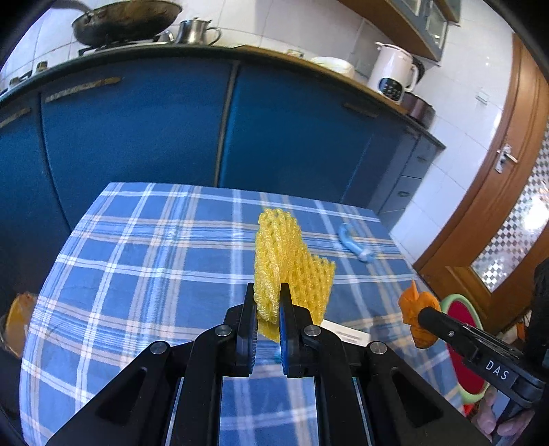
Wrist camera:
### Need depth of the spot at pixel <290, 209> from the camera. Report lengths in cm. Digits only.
35.9

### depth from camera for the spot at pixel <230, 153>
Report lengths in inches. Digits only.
16.8

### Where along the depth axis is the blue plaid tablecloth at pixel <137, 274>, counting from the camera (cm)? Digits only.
20.0

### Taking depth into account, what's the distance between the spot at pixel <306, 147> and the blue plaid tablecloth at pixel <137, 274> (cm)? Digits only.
47.3

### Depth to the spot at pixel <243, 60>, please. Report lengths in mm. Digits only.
290

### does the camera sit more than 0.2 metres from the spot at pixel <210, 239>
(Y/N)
Y

